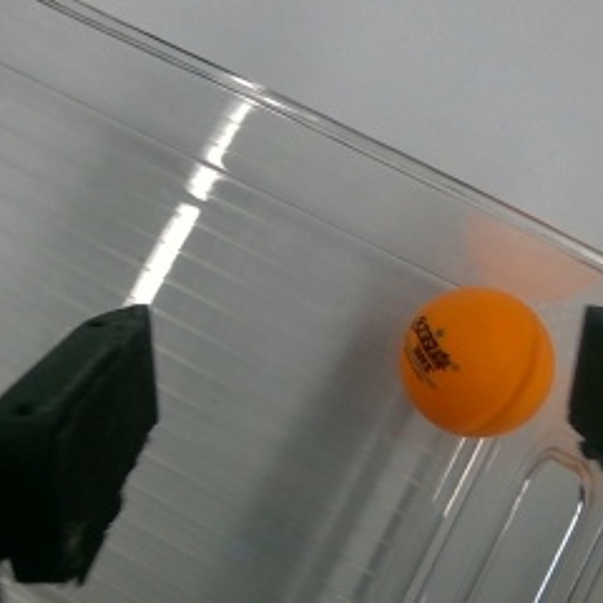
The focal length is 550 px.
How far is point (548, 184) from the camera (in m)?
0.181
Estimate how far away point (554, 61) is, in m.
0.184
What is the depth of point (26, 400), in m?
0.068
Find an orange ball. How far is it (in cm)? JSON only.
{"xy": [478, 347], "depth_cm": 13.4}
